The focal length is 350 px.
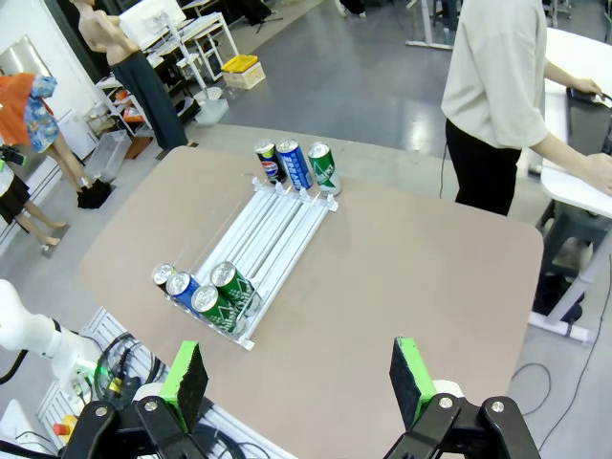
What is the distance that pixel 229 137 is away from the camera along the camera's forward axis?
2.793 metres

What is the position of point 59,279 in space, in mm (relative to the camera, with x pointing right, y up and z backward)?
(-2120, -373, -2438)

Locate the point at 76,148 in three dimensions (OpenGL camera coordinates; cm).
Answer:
(-286.6, 109.3, -357.5)

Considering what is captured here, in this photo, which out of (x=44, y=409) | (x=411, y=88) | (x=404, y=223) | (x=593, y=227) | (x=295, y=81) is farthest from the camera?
(x=295, y=81)

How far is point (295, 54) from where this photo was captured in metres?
3.440

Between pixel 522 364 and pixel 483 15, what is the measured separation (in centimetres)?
137.6

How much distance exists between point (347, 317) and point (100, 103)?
14.358ft

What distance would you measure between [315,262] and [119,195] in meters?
2.757

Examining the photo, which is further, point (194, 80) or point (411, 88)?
point (194, 80)

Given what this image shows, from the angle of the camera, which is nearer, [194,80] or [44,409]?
[44,409]

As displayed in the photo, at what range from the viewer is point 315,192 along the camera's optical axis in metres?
0.837

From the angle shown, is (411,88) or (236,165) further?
(411,88)

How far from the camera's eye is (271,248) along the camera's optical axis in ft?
2.522

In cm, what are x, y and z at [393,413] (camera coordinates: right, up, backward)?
(14.3, -29.1, -50.7)

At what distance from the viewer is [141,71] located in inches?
82.82

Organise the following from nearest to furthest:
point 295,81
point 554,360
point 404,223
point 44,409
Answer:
point 404,223 < point 44,409 < point 554,360 < point 295,81

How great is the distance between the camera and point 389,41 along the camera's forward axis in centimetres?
313.4

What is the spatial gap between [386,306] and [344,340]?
100 millimetres

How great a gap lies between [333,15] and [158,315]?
4.534 meters

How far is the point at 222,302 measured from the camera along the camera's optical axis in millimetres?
579

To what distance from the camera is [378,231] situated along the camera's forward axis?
721mm

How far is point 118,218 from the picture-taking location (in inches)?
40.70

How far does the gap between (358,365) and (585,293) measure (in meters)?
1.480
